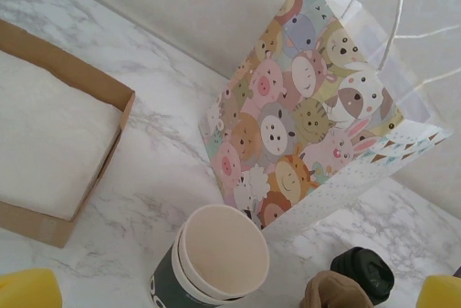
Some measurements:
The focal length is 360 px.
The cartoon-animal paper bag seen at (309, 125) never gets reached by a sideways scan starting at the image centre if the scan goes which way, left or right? left
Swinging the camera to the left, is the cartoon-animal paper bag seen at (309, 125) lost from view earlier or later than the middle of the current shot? earlier
